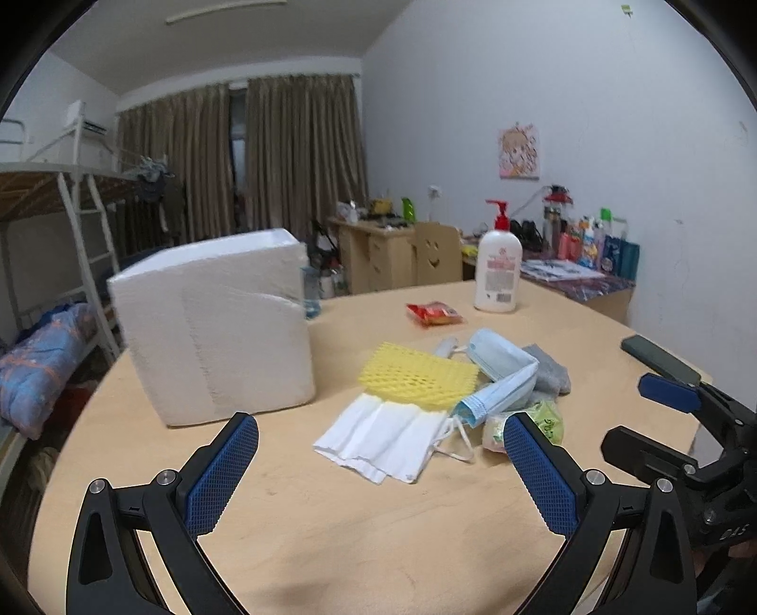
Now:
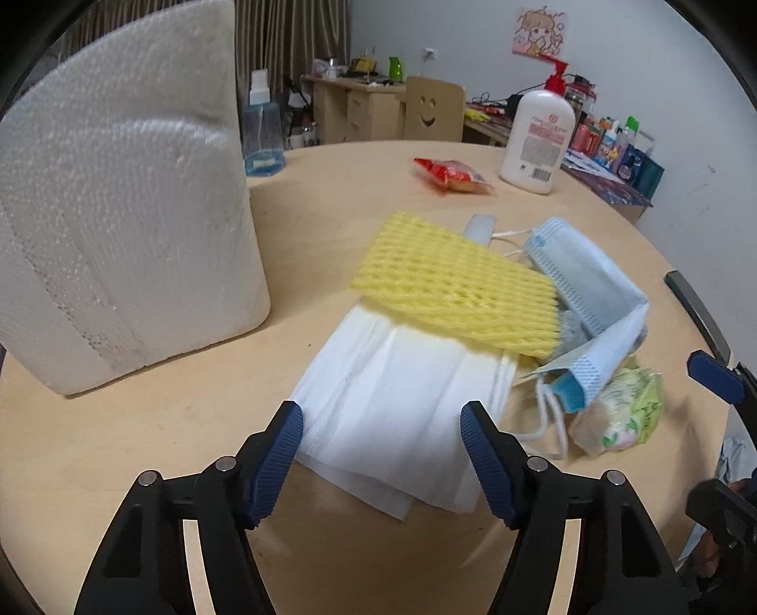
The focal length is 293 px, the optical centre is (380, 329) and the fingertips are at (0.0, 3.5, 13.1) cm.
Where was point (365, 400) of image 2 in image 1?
[364, 431]
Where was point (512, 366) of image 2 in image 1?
[448, 415]
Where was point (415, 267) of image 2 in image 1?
[390, 369]
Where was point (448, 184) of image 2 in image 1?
[429, 321]
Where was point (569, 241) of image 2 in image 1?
[489, 340]
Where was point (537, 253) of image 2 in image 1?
[472, 353]
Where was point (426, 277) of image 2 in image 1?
[395, 373]
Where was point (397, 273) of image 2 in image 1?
[380, 373]
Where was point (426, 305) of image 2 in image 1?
[394, 387]
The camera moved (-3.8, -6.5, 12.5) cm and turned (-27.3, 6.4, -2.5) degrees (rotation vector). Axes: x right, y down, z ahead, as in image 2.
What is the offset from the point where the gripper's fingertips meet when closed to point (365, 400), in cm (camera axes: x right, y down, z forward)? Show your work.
Same point in image 1: (364, 431)
Lens distortion: small
With the camera's turn undone = (364, 431) rotated by (27.3, -6.4, 2.5) degrees = (330, 286)
Parallax in y = 286 - 400 = -114 px
Pixels from centre = 286 - 329 = -43 px
Depth = (focal length * move down - pixels from centre * move ahead) / parallax = (293 * (-6.5) - (-43) * 12.5) / (-114) = (-1904.5 - (-537.5)) / (-114) = -1367 / (-114) = 12.0 cm
Right of the camera = (x - centre x) * depth / focal length = (365 - 380) * 12.0 / 293 = -0.6 cm
Down from the camera = (y - centre y) * depth / focal length = (400 - 329) * 12.0 / 293 = 2.9 cm
Offset = (right, down, depth) - fingertips = (-0.6, 2.9, 12.0) - (0.0, 3.5, 13.1) = (-0.6, -0.6, -1.1) cm
Is that point where the fingertips would close? yes
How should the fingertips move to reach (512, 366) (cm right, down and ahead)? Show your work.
Same point in image 1: (448, 415)
Lens distortion: small
With the camera's turn undone = (448, 415) rotated by (27.3, -6.4, 2.5) degrees = (412, 274)
Parallax in x = 412 - 512 = -100 px
Pixels from centre = 412 - 380 = 32 px
Depth = (focal length * move right - pixels from centre * move ahead) / parallax = (293 * (-3.8) - 32 * 12.5) / (-100) = (-1113.4 - 400) / (-100) = -1513.4 / (-100) = 15.1 cm
Right of the camera ≈ 7.4 cm
Down from the camera ≈ 2.1 cm
Offset = (right, down, depth) - fingertips = (7.4, 2.1, 15.1) - (0.0, 3.5, 13.1) = (7.4, -1.4, 2.0) cm
Is that point where the fingertips would close? no
